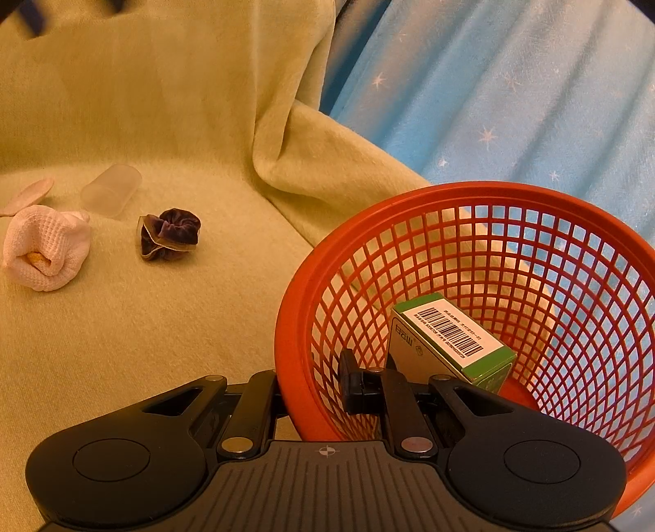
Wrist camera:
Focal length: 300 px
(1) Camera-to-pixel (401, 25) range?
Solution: 361 millimetres
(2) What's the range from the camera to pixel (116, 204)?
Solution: 241 millimetres
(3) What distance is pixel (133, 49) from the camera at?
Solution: 274 millimetres
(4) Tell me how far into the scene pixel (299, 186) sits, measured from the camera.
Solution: 395 millimetres
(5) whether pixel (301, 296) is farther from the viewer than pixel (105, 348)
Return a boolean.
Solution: false
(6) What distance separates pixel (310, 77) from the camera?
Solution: 468 millimetres
